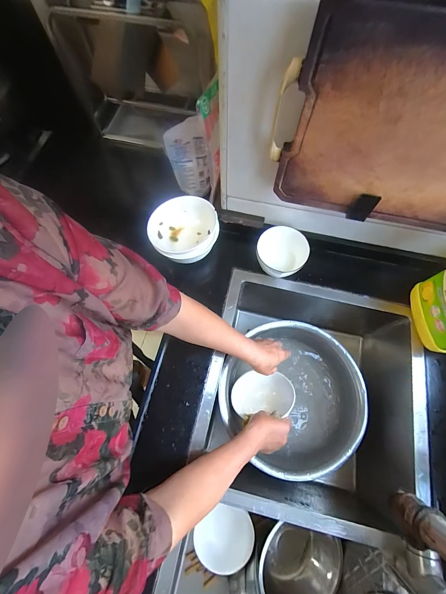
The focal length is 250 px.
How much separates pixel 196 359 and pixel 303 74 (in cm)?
46.7

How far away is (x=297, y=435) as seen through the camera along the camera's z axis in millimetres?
630

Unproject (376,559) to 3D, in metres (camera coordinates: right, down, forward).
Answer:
(0.236, 0.405, 0.391)

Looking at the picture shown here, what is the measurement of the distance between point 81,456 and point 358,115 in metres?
0.509

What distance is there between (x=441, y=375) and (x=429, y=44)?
527 millimetres

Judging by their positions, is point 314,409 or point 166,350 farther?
point 314,409

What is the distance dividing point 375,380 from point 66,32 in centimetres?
125.2

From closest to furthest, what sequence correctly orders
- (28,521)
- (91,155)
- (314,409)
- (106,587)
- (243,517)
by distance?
(28,521), (106,587), (243,517), (314,409), (91,155)

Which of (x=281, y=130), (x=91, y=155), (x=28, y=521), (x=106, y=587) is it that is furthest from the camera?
(x=91, y=155)

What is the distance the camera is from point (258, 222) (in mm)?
586

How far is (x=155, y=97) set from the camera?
2.417 ft

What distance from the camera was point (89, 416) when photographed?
29.5 cm

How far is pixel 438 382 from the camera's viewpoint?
0.500 meters

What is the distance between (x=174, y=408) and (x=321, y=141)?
50.6cm

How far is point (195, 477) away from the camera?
38.5cm

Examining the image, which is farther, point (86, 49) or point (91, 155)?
point (91, 155)

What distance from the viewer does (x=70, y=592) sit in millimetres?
212

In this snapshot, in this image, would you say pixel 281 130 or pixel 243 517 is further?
pixel 243 517

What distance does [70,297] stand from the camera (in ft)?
0.796

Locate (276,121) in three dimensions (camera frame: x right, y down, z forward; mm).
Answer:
(73, -241, 349)

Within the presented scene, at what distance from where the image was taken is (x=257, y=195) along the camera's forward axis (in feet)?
1.731

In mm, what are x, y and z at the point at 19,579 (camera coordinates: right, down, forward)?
(-137, 191, 171)

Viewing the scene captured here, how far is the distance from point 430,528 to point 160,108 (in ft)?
3.222
